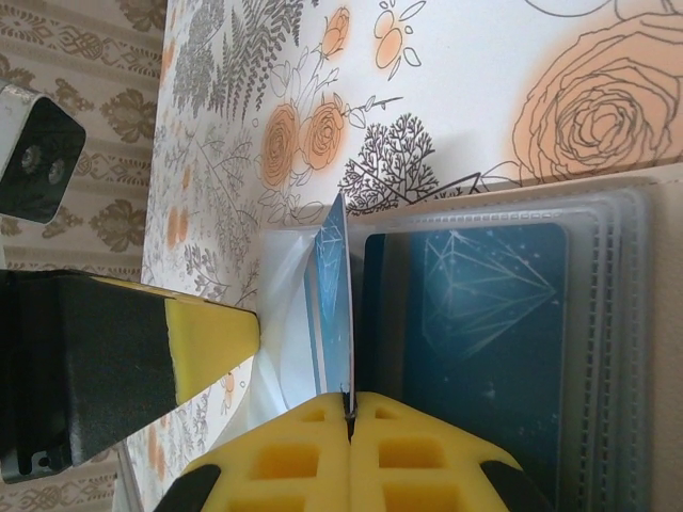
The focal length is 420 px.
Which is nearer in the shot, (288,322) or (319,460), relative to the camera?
(319,460)

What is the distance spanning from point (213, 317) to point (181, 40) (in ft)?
1.175

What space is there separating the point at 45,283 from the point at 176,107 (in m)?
0.310

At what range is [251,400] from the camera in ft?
0.624

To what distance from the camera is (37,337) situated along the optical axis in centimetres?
12.9

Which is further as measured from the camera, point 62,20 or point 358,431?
point 62,20

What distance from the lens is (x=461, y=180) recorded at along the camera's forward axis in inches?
4.14

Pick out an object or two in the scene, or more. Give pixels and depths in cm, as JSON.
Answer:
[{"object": "blue credit card", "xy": [333, 309], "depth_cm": 11.2}]

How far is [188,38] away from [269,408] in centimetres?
34.7

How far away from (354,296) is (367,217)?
1.02 inches

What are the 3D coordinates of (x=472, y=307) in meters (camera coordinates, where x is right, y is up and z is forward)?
(0.029, -0.012, 0.094)

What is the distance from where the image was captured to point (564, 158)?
0.083m

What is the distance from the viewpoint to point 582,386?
75mm

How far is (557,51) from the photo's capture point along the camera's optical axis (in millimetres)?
86

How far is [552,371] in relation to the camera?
0.079m

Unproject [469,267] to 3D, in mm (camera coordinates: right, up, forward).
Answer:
(28, -3, 95)

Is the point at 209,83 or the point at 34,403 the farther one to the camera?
the point at 209,83

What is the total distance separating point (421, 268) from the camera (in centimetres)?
10.8
